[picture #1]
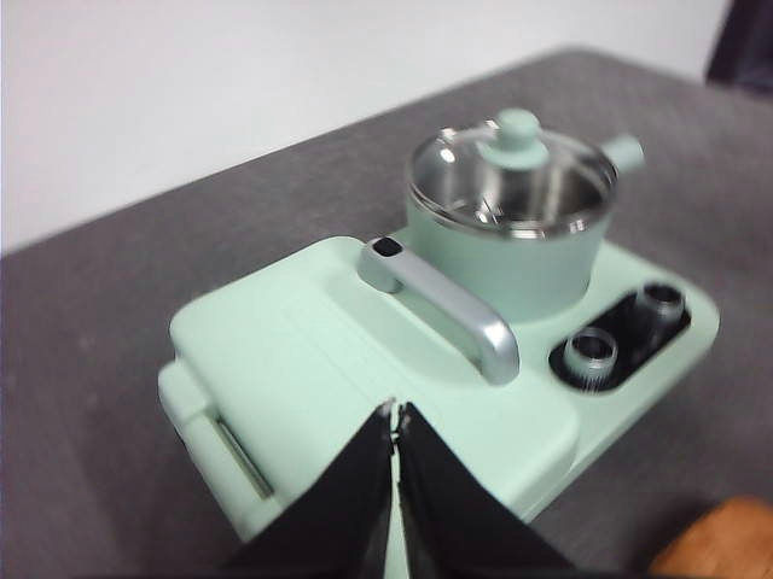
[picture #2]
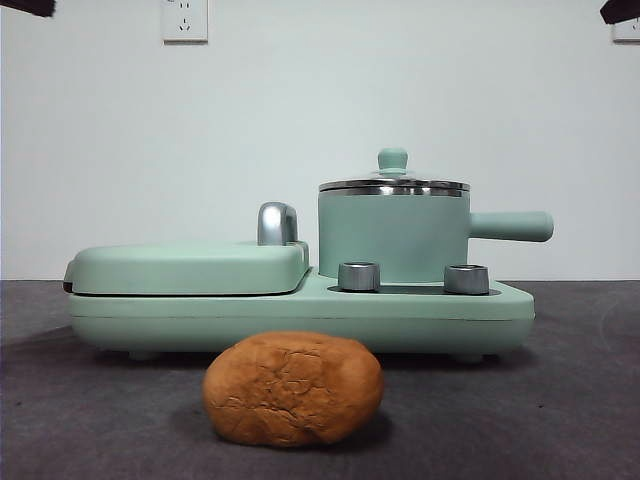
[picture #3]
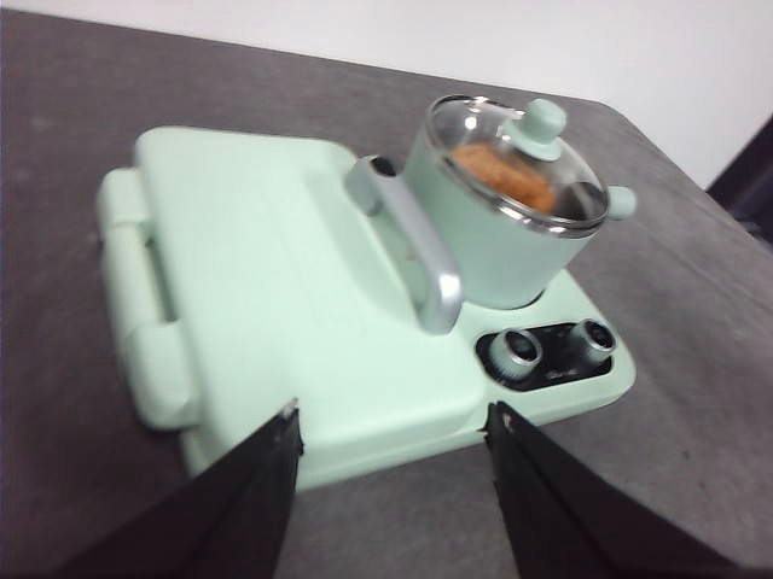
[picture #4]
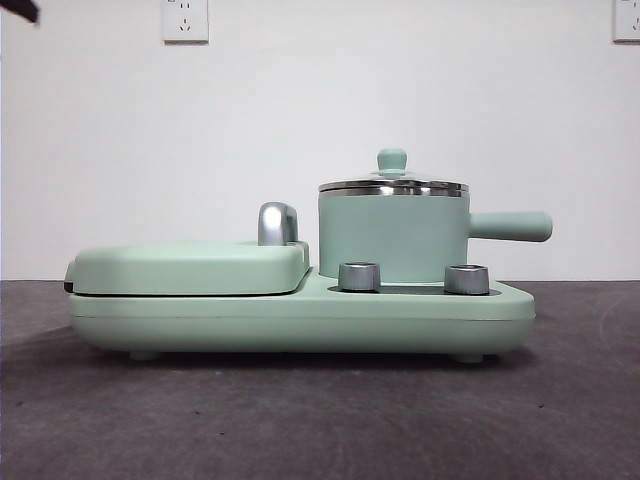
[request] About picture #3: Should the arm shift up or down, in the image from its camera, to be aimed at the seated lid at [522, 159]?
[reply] up
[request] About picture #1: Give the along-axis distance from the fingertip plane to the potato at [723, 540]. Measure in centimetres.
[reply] 12.6
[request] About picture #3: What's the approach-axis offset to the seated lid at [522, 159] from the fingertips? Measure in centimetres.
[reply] 32.7
